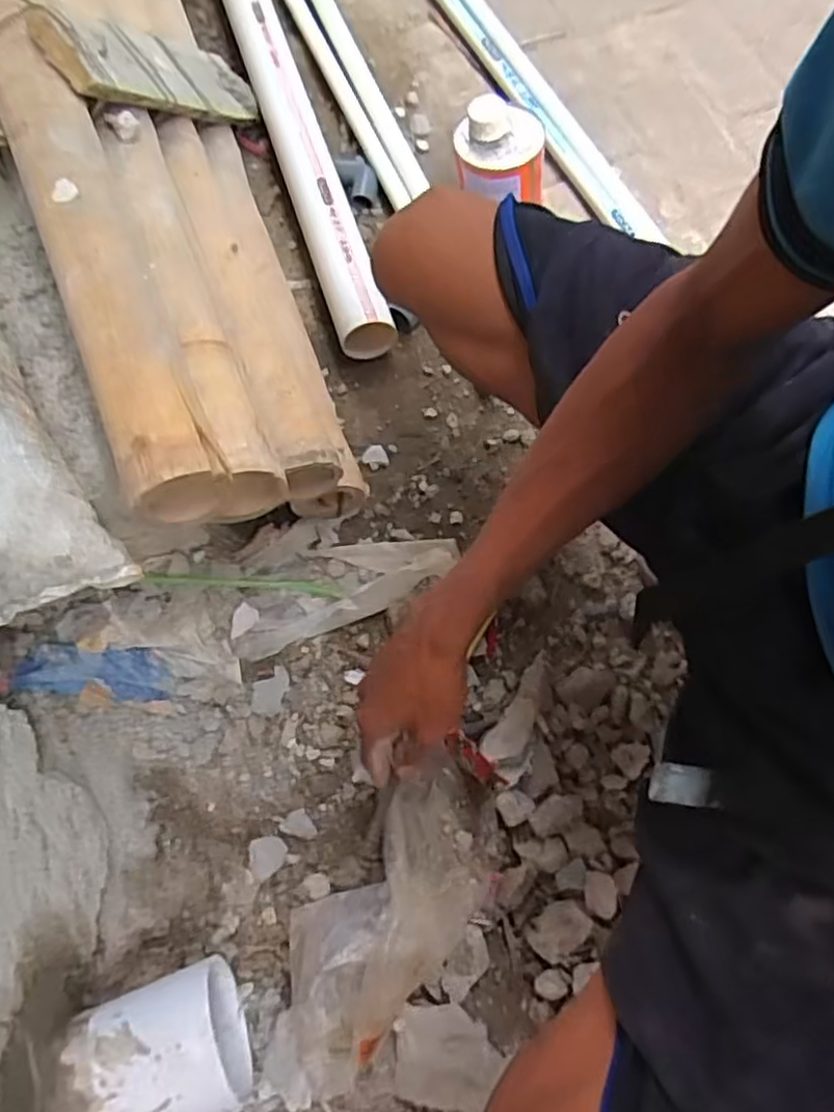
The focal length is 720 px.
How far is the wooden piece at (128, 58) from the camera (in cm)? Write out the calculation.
Endpoints: (32, 41), (255, 98)
Physical span ~ 22.6 cm
Span in pixels = sqrt((255 - 32)**2 + (98 - 41)**2) = 230 px
Depth = focal length * physical span / span in pixels = 720 * 22.6 / 230 = 70.7 cm
